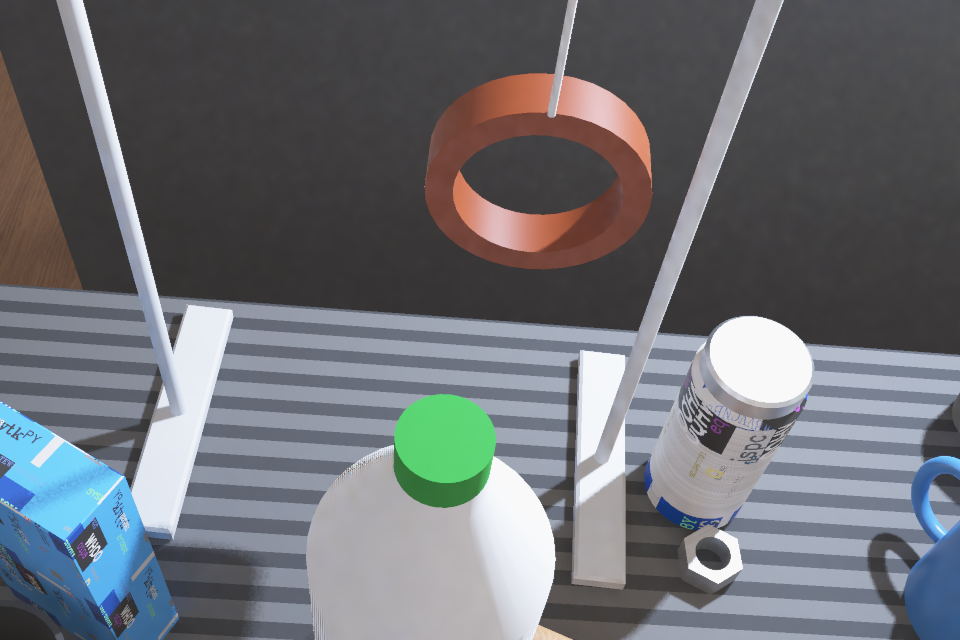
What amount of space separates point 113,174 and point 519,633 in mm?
275

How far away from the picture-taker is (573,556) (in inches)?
24.59

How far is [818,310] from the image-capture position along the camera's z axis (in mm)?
1092

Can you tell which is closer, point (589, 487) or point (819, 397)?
point (589, 487)

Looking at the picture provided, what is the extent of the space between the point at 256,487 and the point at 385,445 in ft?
0.269

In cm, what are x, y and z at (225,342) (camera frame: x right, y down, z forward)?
(-16.5, 1.5, 69.4)

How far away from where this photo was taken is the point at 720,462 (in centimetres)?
57.8

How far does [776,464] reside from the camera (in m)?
0.682

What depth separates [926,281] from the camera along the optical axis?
1.049m

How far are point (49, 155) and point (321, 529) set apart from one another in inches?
27.32

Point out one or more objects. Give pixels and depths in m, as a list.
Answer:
- nut [719,547]: 0.634 m
- jar [728,421]: 0.549 m

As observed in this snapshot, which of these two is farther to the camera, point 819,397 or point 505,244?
point 819,397

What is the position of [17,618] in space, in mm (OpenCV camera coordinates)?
(-217, 140, 502)

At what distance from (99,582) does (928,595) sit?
0.444 m

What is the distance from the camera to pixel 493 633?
1.159ft

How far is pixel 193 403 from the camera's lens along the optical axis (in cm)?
65.7

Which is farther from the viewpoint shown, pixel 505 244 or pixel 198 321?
pixel 198 321

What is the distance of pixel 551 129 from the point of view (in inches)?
17.53
